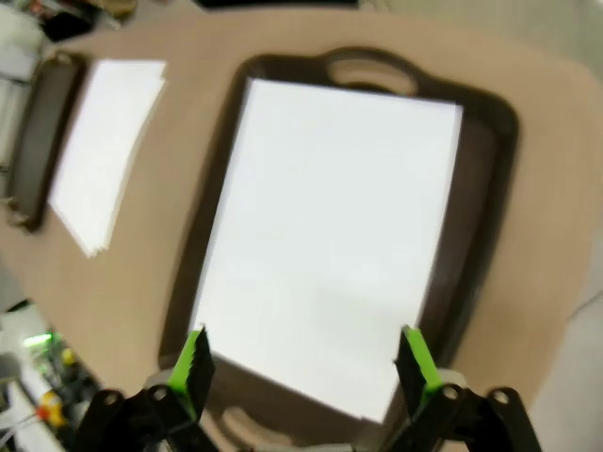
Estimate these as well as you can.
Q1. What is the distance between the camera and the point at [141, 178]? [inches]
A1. Approx. 16.8 inches

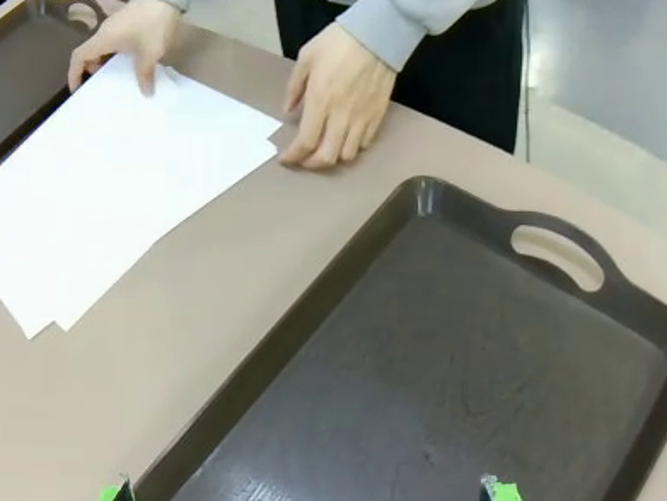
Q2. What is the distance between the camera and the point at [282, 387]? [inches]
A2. Approx. 18.0 inches

